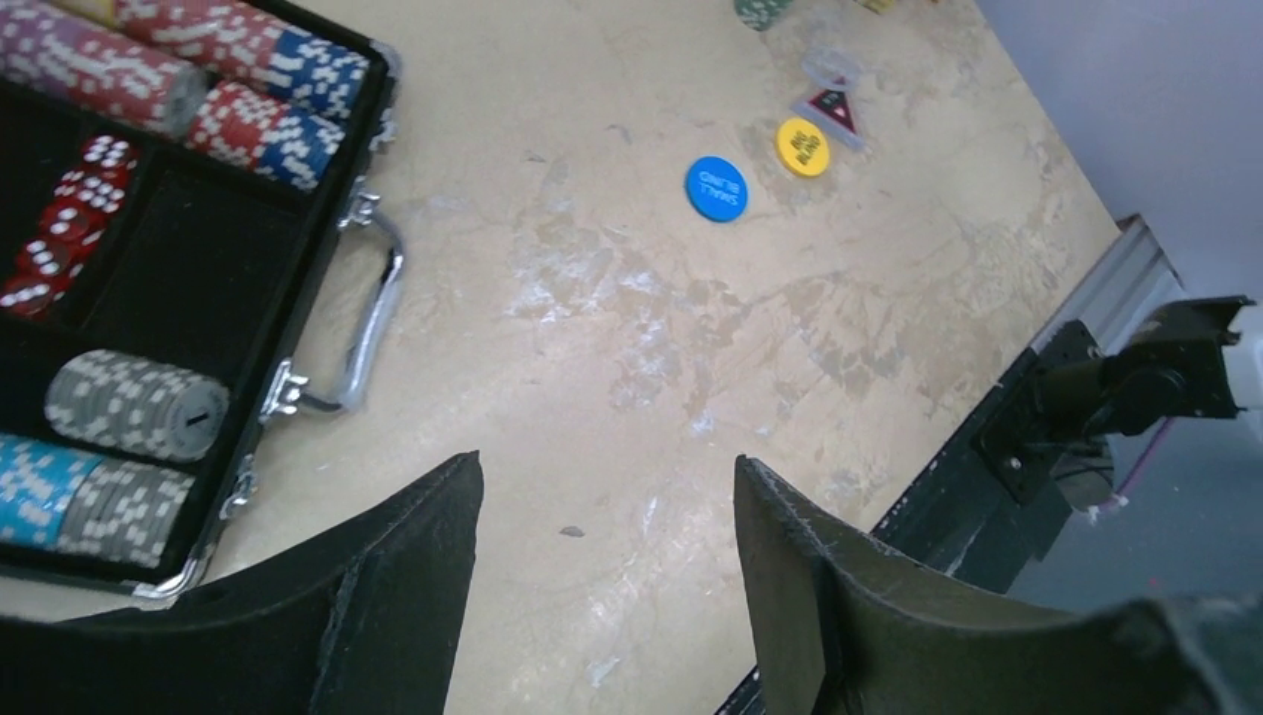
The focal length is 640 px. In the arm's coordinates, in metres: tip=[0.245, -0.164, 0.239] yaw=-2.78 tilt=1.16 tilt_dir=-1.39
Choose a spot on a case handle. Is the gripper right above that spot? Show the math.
Case handle: at (376, 306)
Going straight down, the gripper lands at: (466, 516)
Offset right in the image: about -0.058 m
Offset up in the image: about 0.109 m
Image right, in the arm's axes = (cos(yaw), sin(yaw)) = (cos(-2.78), sin(-2.78)) = (-0.935, -0.354)
Image up, in the arm's axes = (-sin(yaw), cos(yaw)) = (0.354, -0.935)
Move = offset right * image right + offset up * image up = -0.058 * (-0.935, -0.354) + 0.109 * (0.354, -0.935) = (0.093, -0.081) m
New position = tip + move = (0.245, -0.164) + (0.093, -0.081) = (0.338, -0.245) m
Length of the move = sqrt(0.093^2 + (-0.081)^2) = 0.123 m
Lined up (within 0.02 m)? 0.123 >= 0.02, so no
